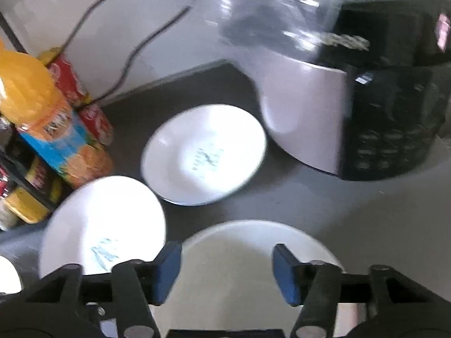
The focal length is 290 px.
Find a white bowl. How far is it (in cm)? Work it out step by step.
Pixel: (203, 154)
Endpoints: (148, 185), (259, 123)
Size in the image = sqrt((259 - 148)**2 + (185 - 123)**2) = 127 px
Physical size ~ 17.8 cm
Depth = focal length * physical size / size in the image = 290 * 17.8 / 127 = 40.6 cm
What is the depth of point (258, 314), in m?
0.28
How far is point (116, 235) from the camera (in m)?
0.38
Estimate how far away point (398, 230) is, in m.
0.30
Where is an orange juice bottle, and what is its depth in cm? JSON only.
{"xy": [26, 95], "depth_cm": 28.3}
